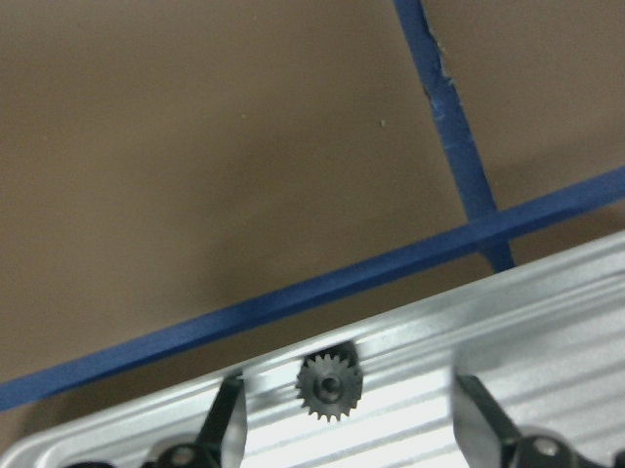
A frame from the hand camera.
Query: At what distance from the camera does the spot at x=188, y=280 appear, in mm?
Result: 161 millimetres, roughly.
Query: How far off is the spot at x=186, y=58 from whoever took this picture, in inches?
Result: Close to 6.2 inches.
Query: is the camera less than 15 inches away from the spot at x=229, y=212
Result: yes
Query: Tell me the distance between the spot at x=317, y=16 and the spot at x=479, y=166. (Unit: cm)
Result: roughly 7.4 centimetres
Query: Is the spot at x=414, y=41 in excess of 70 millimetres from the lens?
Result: yes
